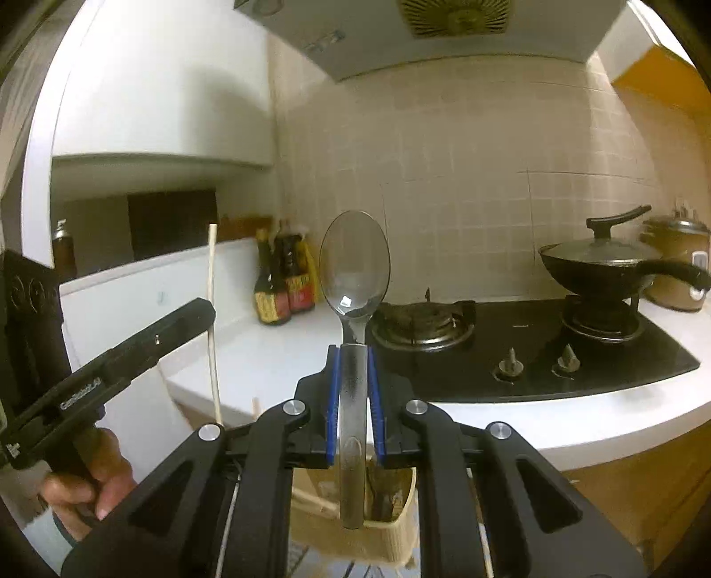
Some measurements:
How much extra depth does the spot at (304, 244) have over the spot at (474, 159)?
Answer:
16.8 cm.
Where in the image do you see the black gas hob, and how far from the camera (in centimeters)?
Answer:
(533, 351), 38.4 cm
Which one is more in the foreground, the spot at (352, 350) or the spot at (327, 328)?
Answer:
The spot at (352, 350).
